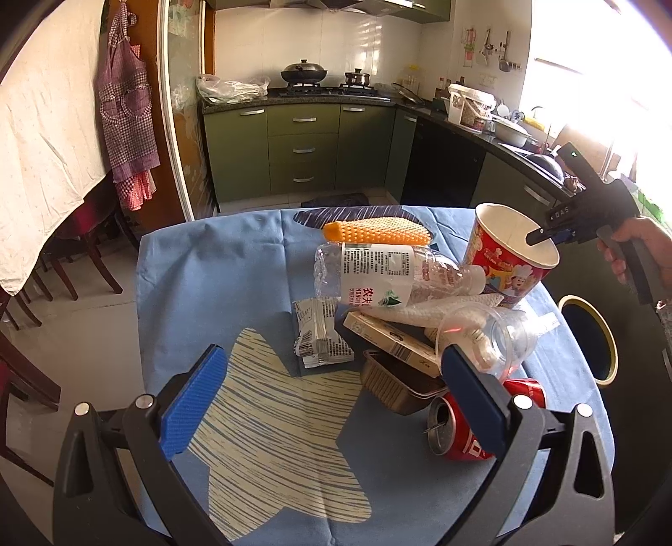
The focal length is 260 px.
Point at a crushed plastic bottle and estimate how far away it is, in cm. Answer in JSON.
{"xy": [379, 275], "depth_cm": 22.8}
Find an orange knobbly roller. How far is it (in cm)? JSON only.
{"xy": [386, 230], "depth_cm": 32.8}
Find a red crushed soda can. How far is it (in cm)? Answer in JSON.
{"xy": [451, 438], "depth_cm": 15.6}
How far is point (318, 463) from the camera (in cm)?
18.1
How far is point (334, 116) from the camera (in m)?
1.444
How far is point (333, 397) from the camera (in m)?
0.228
